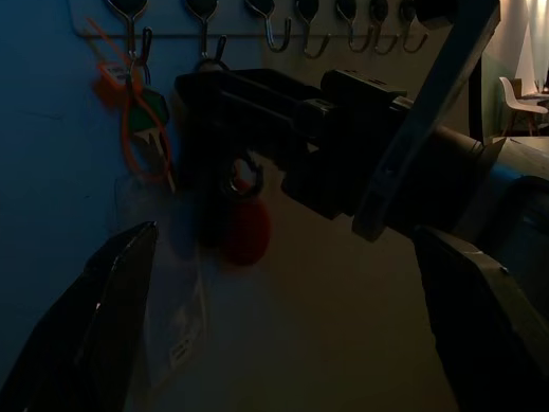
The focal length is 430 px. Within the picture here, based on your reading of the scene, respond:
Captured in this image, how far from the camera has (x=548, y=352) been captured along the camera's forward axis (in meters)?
0.068

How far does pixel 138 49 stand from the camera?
0.549 feet

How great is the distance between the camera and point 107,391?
0.074m

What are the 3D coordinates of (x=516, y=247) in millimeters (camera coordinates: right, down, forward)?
(70, 12, 128)

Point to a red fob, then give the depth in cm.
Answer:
(248,232), 21.6 cm

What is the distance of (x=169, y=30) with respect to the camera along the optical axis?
6.89 inches

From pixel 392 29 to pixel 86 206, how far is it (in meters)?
0.227

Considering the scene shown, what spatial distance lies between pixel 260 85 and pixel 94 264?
100 mm

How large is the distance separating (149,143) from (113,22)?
1.92 inches

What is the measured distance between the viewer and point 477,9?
0.361 ft

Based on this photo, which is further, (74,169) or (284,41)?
(284,41)

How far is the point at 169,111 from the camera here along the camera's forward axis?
182mm

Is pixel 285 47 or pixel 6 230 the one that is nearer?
pixel 6 230

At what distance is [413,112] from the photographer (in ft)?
0.411

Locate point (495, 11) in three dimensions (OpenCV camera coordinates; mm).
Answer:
(57, -50, 110)

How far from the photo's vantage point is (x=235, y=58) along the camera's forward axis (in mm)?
203

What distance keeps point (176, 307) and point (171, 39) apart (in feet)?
0.395

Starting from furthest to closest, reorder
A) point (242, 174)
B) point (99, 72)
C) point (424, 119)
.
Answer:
point (242, 174) → point (99, 72) → point (424, 119)
